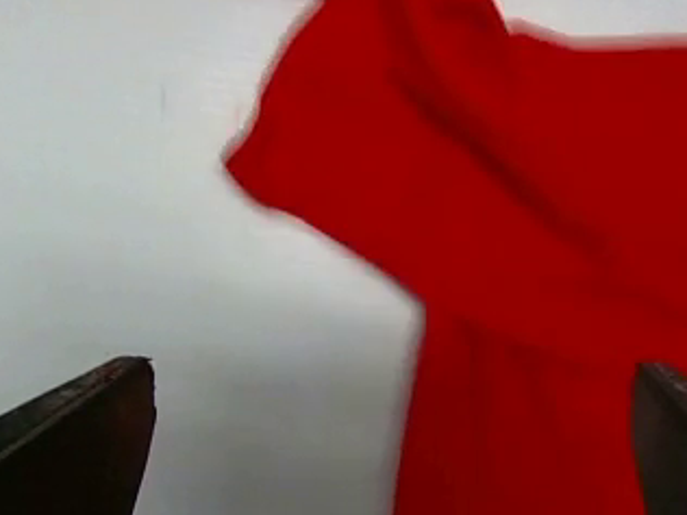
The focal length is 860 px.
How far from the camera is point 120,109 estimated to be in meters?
0.29

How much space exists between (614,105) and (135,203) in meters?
0.16

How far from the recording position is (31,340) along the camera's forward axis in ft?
0.96

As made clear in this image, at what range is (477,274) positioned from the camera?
28.8cm

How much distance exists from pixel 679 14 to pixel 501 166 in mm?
84

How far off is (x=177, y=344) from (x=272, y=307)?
0.03m

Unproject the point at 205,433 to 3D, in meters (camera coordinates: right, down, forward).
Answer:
(-0.046, 0.060, 0.293)

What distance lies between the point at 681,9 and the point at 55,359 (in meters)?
0.24

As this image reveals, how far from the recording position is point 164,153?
29.2cm

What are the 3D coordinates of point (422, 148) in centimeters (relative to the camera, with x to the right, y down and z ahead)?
(2.7, -3.6, 28.6)

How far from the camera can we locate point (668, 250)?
10.95 inches

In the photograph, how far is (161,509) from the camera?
29.4cm

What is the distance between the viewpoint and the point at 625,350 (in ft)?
0.94

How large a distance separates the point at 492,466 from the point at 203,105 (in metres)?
0.16

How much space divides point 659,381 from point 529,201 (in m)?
0.16

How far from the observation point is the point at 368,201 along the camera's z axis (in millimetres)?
288

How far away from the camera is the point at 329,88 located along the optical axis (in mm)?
286

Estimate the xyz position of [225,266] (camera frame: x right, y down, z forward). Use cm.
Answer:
(-3.9, 0.3, 29.2)
